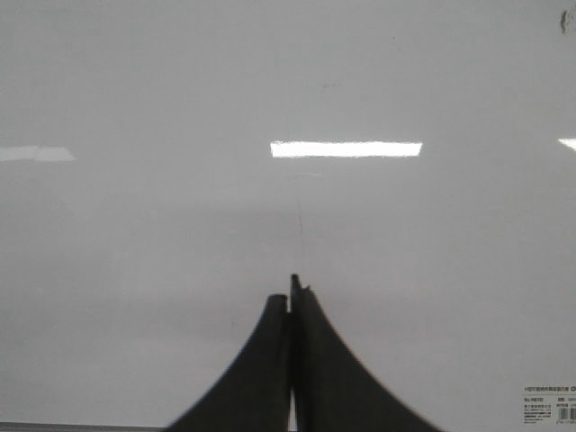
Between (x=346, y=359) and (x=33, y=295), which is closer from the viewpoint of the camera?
(x=346, y=359)

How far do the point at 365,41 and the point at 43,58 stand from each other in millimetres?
224

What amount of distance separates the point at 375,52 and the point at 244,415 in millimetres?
279

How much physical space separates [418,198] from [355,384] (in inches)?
9.72

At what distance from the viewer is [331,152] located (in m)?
0.305

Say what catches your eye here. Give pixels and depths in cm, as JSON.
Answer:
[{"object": "small printed label", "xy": [547, 407], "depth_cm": 31.2}]

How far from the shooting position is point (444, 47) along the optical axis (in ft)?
0.981

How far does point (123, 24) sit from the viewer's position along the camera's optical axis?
308mm

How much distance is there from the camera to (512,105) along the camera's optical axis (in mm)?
300

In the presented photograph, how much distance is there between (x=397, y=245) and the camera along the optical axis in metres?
0.306

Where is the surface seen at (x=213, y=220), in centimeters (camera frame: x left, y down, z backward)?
(5.0, 1.1, -31.1)

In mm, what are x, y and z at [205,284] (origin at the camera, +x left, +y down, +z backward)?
(56, 56, -314)

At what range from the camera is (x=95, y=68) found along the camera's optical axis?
311 millimetres

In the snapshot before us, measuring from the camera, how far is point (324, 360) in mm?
80

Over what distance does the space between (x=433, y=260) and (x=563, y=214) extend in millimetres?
92

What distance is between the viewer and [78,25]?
310mm

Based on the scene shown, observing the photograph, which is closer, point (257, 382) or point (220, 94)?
point (257, 382)

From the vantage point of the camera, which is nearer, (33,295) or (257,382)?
(257,382)
